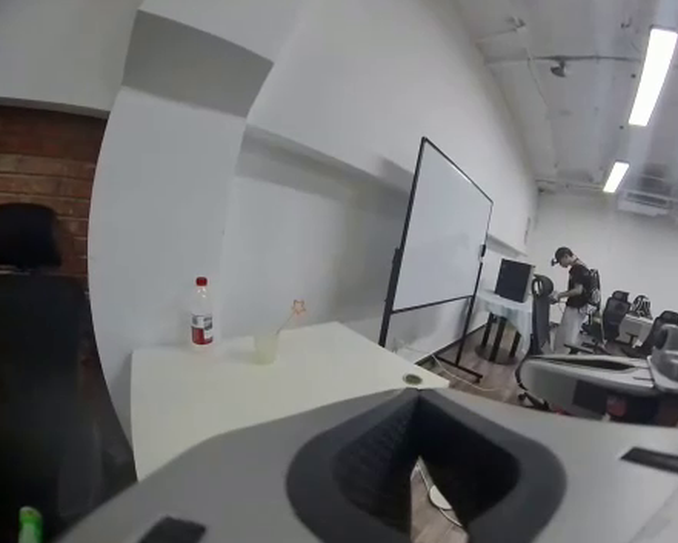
Which one's further back, the whiteboard @ (440, 248) or the surface at (495, 440)? Answer in a sentence. Answer: That's the whiteboard @ (440, 248).
How far is the surface at (434, 146) from where the picture was taken (cm)? Tell me briefly. Answer: 102.3 centimeters, roughly.
what depth is the surface at (425, 349) at
(Unit: cm) Tell me briefly. Answer: 202.8 centimeters.
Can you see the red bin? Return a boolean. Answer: false
